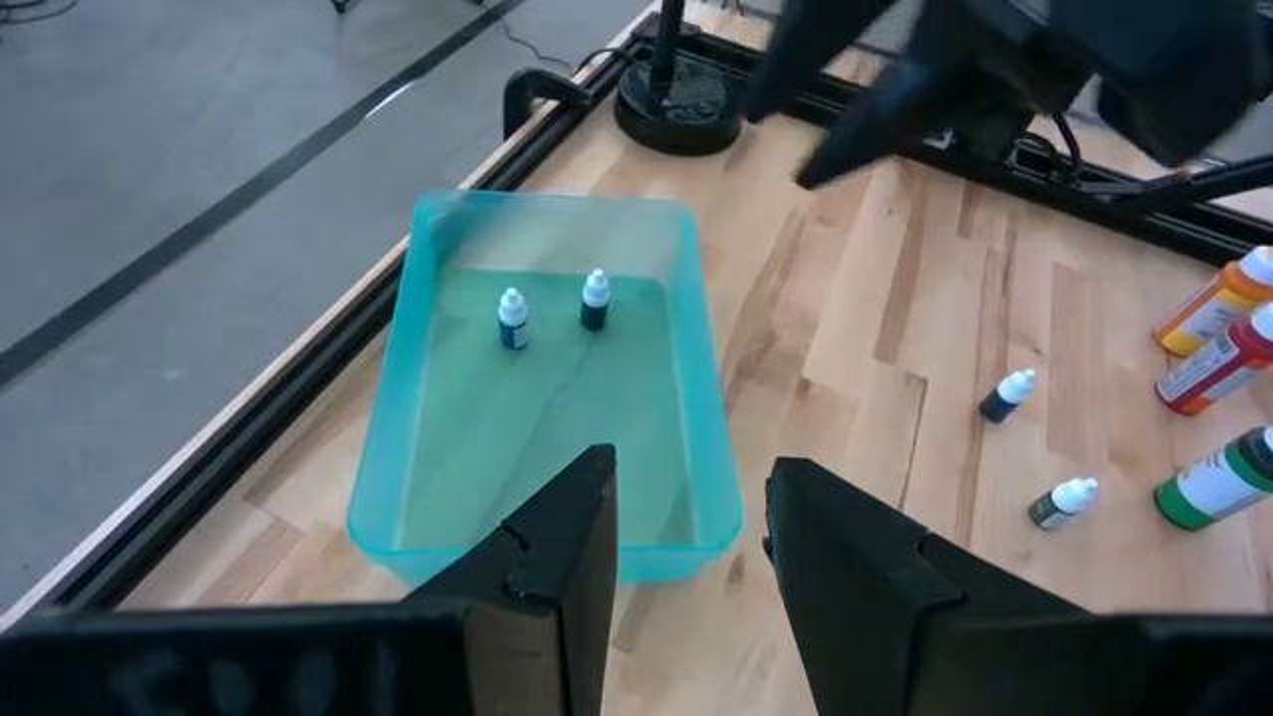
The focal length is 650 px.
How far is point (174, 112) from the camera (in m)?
1.878
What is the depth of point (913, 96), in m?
0.199
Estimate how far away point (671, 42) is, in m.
0.601
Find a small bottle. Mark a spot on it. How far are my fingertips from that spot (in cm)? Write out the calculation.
Where the fingertips would meet: at (701, 477), depth ≈ 11.0 cm
Small bottle: at (1071, 496), depth ≈ 38.2 cm
Forward = object depth − fingertip depth = 38.2 − 11.0 = 27.2 cm
Right of the fingertips ≈ 24.7 cm
Down from the fingertips ≈ 6.0 cm
Total distance = √(forward² + right² + down²) = √(27.2² + 24.7² + 6.0²) = 37.2 cm
